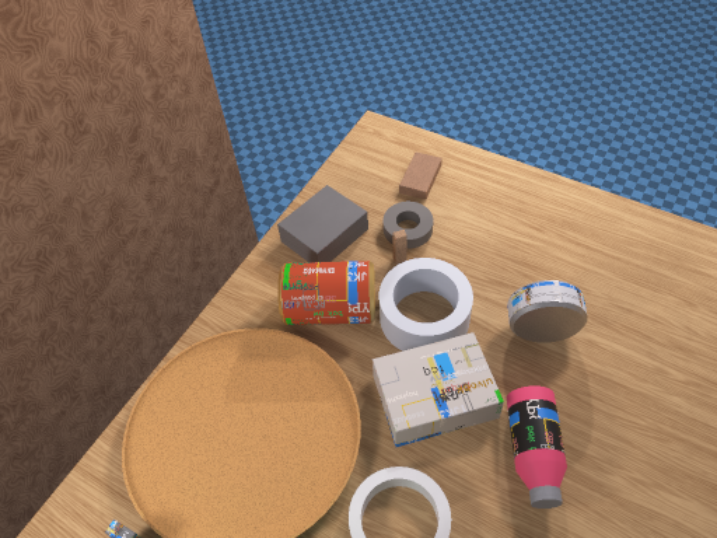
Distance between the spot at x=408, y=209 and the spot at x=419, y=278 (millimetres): 121
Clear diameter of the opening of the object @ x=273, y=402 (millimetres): 251
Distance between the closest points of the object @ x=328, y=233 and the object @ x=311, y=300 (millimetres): 22
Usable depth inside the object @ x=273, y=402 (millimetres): 14
